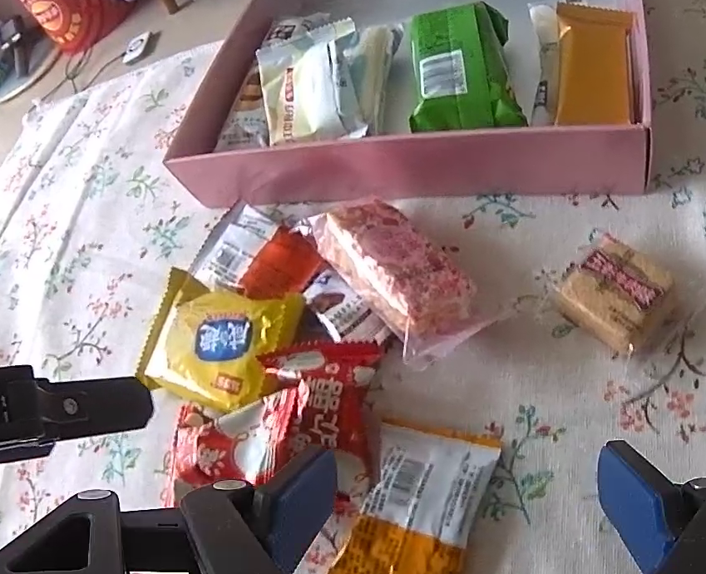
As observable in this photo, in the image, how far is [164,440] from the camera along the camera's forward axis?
29.5 cm

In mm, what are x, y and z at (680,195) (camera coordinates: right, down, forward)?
(149, -44, 256)

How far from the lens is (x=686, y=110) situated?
0.276 meters

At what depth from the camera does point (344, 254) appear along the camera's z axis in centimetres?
26.9

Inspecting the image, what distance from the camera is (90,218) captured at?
0.418 m

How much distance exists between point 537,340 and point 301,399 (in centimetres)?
10.0

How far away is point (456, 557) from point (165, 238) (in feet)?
0.841

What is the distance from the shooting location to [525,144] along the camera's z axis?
0.256 m

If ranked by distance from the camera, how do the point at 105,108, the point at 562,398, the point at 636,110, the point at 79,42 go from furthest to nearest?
1. the point at 79,42
2. the point at 105,108
3. the point at 636,110
4. the point at 562,398

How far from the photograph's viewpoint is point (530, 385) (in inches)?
9.46

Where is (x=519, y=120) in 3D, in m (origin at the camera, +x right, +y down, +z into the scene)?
(0.074, -0.077, 0.270)

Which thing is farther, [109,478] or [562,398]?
[109,478]

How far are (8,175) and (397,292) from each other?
457 mm

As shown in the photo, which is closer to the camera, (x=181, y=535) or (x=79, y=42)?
(x=181, y=535)

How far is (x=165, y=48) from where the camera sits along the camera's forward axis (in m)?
1.235

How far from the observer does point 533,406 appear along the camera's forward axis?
235mm

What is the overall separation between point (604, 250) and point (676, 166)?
0.241ft

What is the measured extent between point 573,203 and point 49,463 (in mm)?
320

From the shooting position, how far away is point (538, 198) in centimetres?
28.5

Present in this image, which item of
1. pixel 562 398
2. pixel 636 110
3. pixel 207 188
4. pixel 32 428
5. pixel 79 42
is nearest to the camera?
pixel 32 428

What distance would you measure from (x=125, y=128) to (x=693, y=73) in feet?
1.313

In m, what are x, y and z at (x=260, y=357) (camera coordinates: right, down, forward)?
(-0.039, 0.029, 0.259)

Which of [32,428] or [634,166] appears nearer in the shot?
[32,428]
